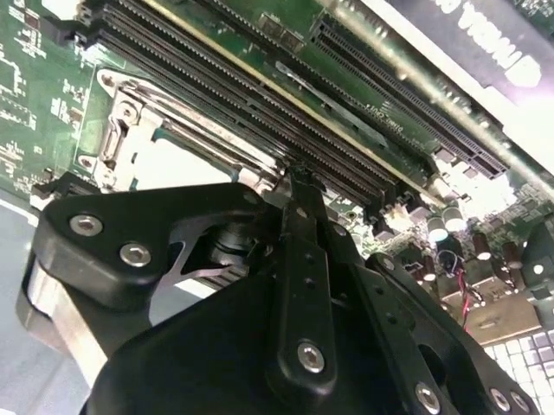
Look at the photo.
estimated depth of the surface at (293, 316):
3 in
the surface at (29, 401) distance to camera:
7 in
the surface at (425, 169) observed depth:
5 in
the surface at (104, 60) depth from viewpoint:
5 in
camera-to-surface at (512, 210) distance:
6 in
